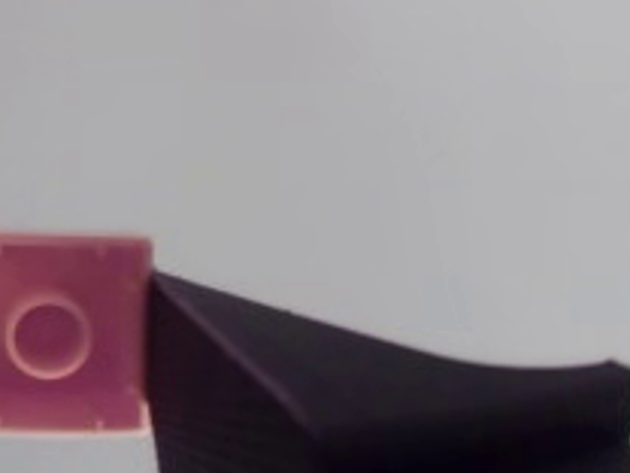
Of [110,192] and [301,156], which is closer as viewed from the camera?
[110,192]

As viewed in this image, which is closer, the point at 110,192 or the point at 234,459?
the point at 234,459

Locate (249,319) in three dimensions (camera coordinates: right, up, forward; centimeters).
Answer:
(-0.7, -1.0, 8.0)

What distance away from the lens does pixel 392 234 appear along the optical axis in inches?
10.03

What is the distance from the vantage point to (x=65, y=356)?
0.324 ft

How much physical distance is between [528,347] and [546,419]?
23.5 centimetres

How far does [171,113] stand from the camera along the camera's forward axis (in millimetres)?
228

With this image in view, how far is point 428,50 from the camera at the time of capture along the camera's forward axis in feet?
0.90

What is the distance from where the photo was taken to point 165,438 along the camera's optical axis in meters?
0.09

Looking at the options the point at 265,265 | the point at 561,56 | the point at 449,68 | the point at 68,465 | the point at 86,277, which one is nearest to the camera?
the point at 86,277

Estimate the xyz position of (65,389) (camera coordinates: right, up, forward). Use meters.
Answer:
(-0.037, -0.024, 0.100)

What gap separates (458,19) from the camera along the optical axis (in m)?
0.28

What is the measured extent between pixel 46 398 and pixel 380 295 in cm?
16.3

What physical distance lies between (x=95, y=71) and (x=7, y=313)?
0.478 ft

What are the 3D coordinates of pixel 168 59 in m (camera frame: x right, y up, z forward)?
(-0.050, 0.062, 0.231)

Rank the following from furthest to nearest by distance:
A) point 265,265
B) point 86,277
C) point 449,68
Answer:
point 449,68 → point 265,265 → point 86,277

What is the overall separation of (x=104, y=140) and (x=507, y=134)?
166 mm

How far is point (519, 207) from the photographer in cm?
28.0

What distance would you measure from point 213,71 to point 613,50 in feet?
0.70

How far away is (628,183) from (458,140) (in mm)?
105

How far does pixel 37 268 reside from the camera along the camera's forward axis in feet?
0.31

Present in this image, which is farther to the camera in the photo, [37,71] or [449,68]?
[449,68]

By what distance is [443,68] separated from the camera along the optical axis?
0.28 m
